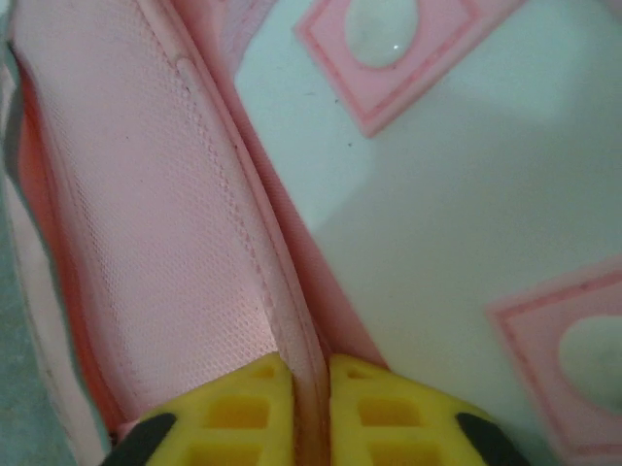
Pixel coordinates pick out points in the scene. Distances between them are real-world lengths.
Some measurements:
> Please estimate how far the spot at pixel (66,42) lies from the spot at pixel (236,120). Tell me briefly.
Close to 8.5 cm.
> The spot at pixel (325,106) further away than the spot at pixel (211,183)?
Nope
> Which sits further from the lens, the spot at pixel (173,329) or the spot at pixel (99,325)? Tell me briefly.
The spot at pixel (99,325) is deeper.
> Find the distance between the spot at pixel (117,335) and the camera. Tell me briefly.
Roughly 13.0 cm from the viewpoint.
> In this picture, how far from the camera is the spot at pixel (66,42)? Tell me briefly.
About 12.8 cm from the camera.
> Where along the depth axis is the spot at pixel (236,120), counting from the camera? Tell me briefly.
Roughly 9.1 cm from the viewpoint.
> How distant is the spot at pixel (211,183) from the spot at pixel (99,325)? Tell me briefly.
Close to 8.1 cm.
